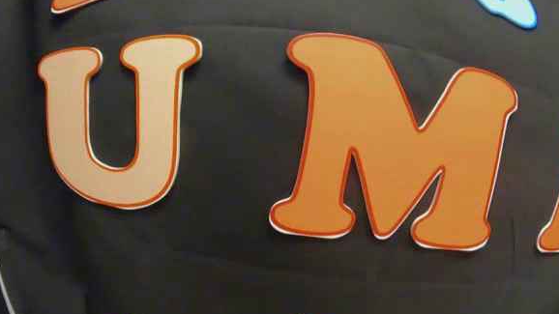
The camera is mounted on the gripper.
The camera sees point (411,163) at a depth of 0.400 m.
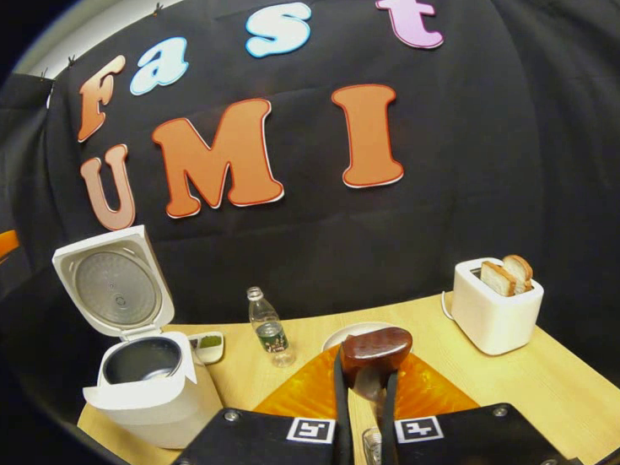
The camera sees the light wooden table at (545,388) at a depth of 0.254 m.
